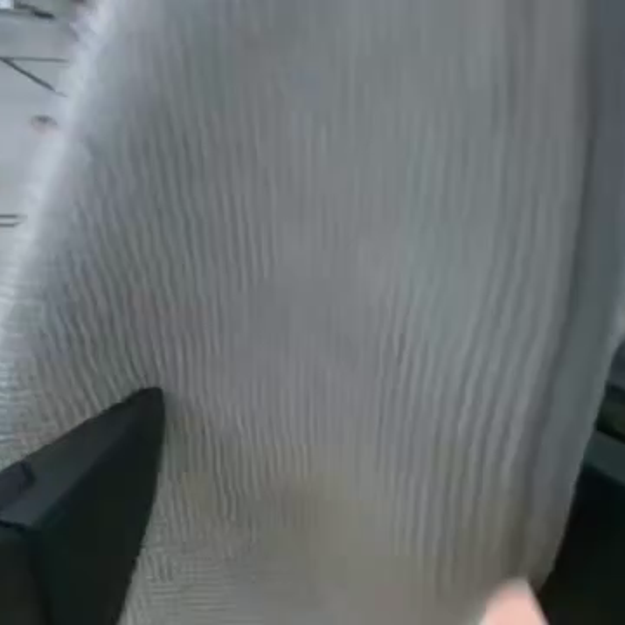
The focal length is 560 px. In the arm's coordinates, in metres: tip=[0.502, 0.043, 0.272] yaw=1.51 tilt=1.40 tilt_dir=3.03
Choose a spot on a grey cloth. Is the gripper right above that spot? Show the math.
Grey cloth: pixel (351, 261)
Spot straight below the gripper: (320, 415)
Offset right in the picture ≈ -0.006 m (measured parallel to the ground, though from here the point appears right of the landing spot)
Offset up in the picture ≈ -0.004 m
Picture right, in the arm's axes = (cos(yaw), sin(yaw)) = (cos(1.51), sin(1.51)) = (0.061, 0.998)
Picture up, in the arm's axes = (-sin(yaw), cos(yaw)) = (-0.998, 0.061)
Move = offset right × picture right + offset up × picture up = -0.006 × (0.061, 0.998) + (-0.004) × (-0.998, 0.061) = (0.004, -0.006) m
Target = tip + move = (0.502, 0.043) + (0.004, -0.006) = (0.506, 0.037) m
Length of the move = √(0.004² + (-0.006)²) = 0.007 m
Lined up (within 0.02 m)? 0.007 < 0.02, so yes
